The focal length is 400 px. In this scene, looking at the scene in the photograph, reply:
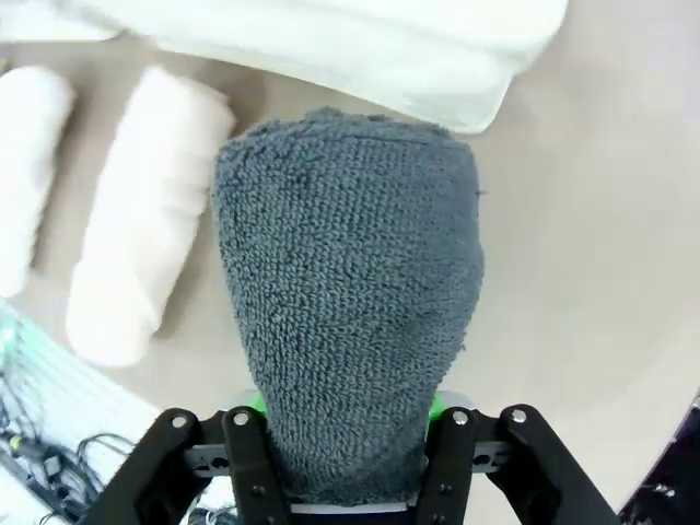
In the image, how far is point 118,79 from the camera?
0.274m

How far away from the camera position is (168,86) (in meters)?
0.205

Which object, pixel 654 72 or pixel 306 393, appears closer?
pixel 306 393

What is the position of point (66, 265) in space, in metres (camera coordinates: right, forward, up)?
(-0.274, 0.313, 0.005)

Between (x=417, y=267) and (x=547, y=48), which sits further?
(x=547, y=48)

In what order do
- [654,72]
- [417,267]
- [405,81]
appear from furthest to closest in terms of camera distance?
[654,72] > [405,81] > [417,267]

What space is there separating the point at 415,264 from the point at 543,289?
207 millimetres

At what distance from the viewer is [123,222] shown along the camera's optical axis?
224mm

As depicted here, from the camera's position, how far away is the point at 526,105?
235 mm

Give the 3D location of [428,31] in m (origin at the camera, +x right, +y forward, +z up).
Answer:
(0.029, 0.129, 0.091)

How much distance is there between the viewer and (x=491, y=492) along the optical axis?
285 mm

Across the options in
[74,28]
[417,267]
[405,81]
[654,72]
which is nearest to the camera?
[417,267]

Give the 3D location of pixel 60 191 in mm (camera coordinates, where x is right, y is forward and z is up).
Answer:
(-276, 301, 75)

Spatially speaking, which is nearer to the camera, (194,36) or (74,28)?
(194,36)

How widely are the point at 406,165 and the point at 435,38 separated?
0.085 meters

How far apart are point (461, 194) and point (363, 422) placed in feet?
0.197

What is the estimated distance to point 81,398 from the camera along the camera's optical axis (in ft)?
1.740

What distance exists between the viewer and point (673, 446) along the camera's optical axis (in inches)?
9.94

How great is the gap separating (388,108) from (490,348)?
0.179 m

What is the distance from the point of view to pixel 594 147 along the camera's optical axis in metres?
0.232

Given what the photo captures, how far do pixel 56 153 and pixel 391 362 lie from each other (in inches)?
15.04

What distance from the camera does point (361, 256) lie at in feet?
0.273

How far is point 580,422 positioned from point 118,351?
0.360m
